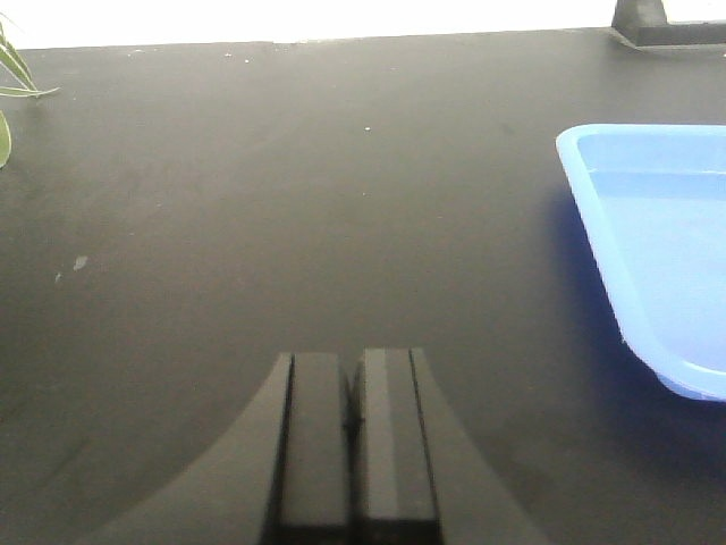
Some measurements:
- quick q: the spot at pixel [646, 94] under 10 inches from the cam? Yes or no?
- no
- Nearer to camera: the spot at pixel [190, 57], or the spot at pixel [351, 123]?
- the spot at pixel [351, 123]
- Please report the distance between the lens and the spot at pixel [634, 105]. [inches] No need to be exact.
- 21 inches
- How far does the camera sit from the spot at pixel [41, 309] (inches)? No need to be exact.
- 13 inches
